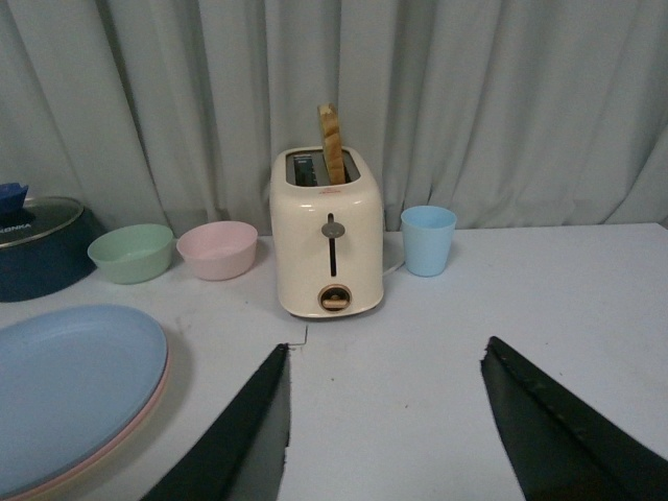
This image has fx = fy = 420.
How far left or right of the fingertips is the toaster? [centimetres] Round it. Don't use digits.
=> two centimetres left
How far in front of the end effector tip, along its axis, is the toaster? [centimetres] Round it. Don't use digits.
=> thirty-two centimetres
